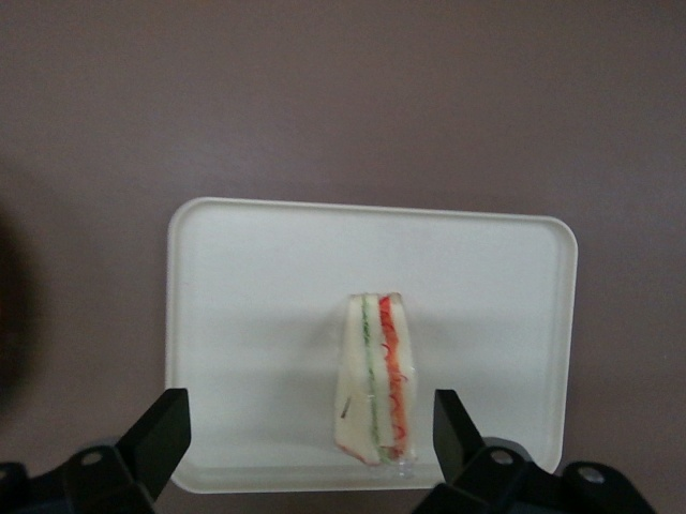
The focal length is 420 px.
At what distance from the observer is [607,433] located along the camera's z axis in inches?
16.65

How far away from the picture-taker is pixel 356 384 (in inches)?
13.16

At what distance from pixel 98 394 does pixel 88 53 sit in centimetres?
29.6

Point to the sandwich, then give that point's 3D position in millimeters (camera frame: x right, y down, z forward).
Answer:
(374, 391), at (22, 101, 325)

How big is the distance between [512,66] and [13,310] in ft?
1.64

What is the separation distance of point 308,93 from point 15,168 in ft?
0.84

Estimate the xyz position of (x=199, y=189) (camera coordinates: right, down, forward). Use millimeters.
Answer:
(-129, -65, 367)

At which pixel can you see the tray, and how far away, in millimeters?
[257, 301], 376 millimeters

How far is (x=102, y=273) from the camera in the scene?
1.186 ft

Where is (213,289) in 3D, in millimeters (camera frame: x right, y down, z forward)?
(-118, 24, 371)

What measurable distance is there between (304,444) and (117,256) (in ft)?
0.79

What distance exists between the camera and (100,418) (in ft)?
1.21

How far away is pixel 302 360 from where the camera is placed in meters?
0.38

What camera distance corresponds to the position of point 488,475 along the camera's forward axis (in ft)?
0.32

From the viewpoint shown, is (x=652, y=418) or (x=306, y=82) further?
(x=652, y=418)

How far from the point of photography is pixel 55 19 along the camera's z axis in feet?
1.14

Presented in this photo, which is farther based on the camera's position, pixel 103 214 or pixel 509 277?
pixel 509 277

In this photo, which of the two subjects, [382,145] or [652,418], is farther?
[652,418]

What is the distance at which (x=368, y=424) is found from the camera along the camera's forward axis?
317mm
